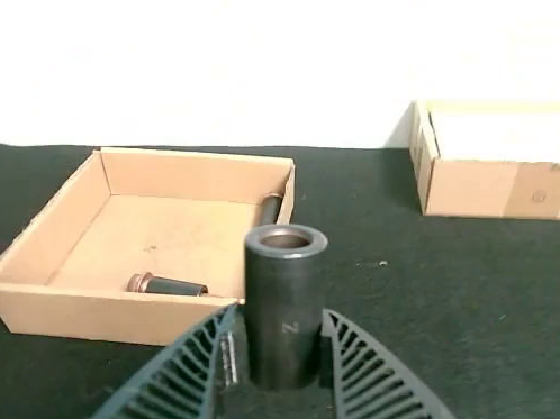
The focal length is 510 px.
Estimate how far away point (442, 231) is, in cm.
39.1
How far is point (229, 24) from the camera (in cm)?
42.2
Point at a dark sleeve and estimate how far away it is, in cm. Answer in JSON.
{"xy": [286, 288], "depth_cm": 11.4}
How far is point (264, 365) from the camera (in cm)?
12.3
